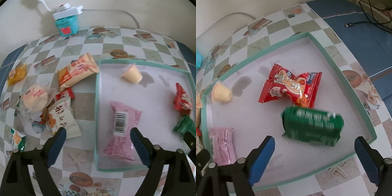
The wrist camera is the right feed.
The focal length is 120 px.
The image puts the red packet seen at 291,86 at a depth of 153 mm.
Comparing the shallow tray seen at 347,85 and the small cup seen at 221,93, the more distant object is the small cup.
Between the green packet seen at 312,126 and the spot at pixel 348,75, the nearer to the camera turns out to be the green packet seen at 312,126.
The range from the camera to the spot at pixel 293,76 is 171 mm.
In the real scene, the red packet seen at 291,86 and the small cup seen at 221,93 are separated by 158 mm, point to point.
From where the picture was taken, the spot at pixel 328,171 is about 139 mm away.
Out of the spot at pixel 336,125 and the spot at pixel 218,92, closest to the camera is the spot at pixel 336,125.
